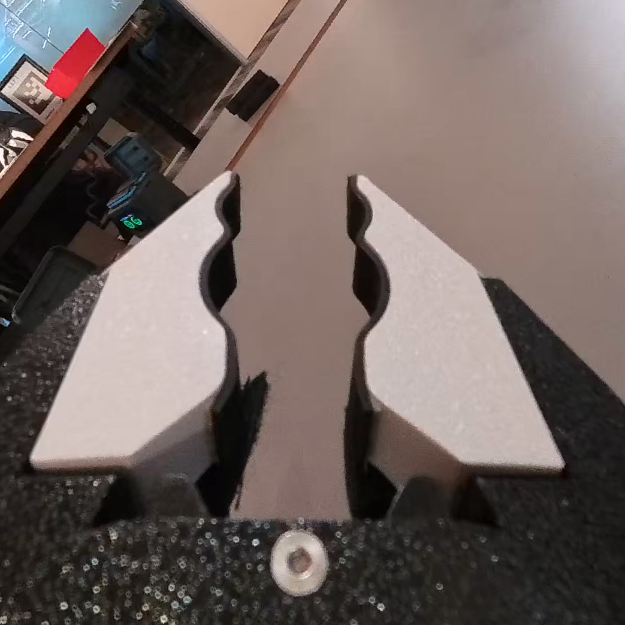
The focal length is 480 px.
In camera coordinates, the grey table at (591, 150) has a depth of 17.8 cm.
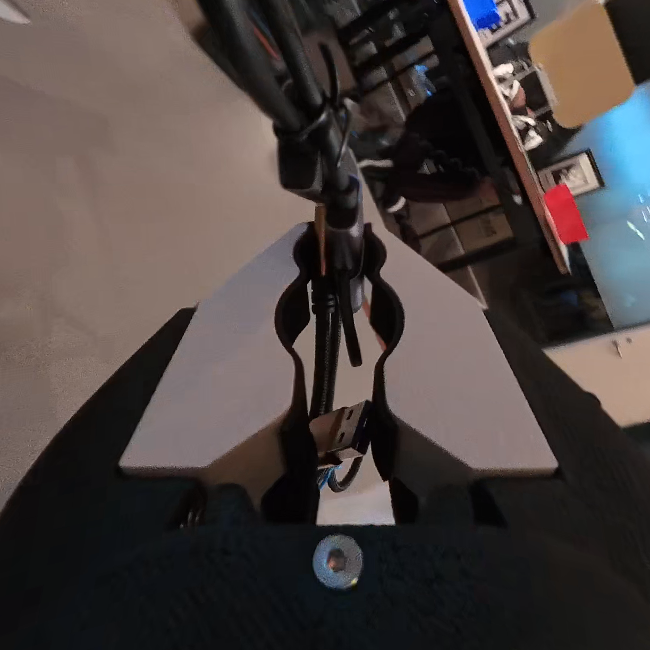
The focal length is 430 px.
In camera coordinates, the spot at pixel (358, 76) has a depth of 186.9 cm.
